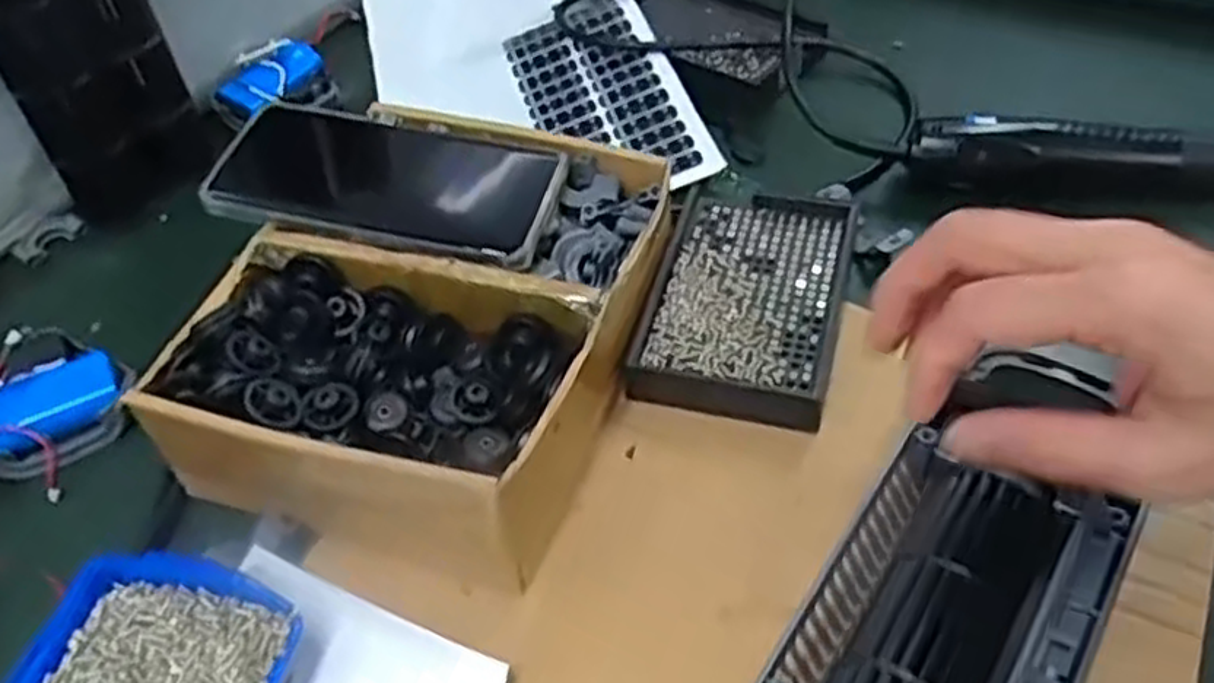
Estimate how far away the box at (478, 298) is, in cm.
44.2
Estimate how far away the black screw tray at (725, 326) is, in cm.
48.6
